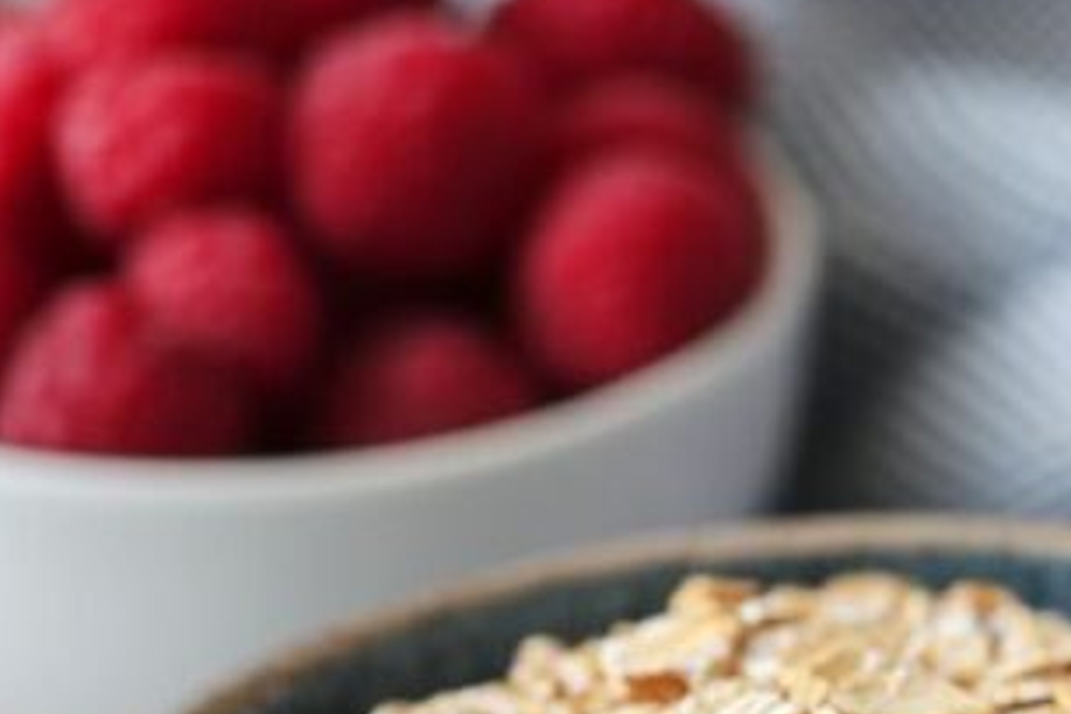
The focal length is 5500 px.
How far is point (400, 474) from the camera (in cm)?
44.5
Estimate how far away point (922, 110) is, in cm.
50.2
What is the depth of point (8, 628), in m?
0.45
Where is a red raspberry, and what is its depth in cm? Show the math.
Position in the image: (414, 145)
Opposite edges: (411, 15), (418, 278)
Apparent size = √((418 - 411)² + (278 - 15)²) = 263 px
Actual size ≈ 2.2 cm
Depth = focal length · actual size / apparent size = 5500 · 2.2 / 263 = 46.0 cm
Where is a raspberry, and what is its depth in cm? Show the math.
Position in the image: (113, 386)
Opposite edges: (12, 362), (250, 418)
Apparent size = √((250 - 12)² + (418 - 362)²) = 244 px
Actual size ≈ 2.0 cm
Depth = focal length · actual size / apparent size = 5500 · 2.0 / 244 = 45.1 cm
